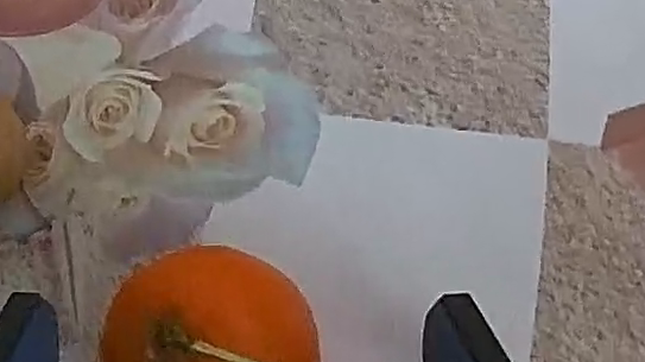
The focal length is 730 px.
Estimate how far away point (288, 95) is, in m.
0.152
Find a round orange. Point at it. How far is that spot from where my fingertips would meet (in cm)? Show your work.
Where the fingertips would meet: at (239, 321), depth: about 12.9 cm
Round orange: at (208, 345), depth: about 10.1 cm
Forward = object depth - fingertip depth = 10.1 - 12.9 = -2.8 cm
Right of the fingertips: about -0.5 cm
Down from the fingertips: about -0.4 cm
Straight-line distance = sqrt(forward^2 + right^2 + down^2) = sqrt((-2.8)^2 + (-0.5)^2 + (-0.4)^2) = 2.9 cm
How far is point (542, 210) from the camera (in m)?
0.131
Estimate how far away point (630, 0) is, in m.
0.144
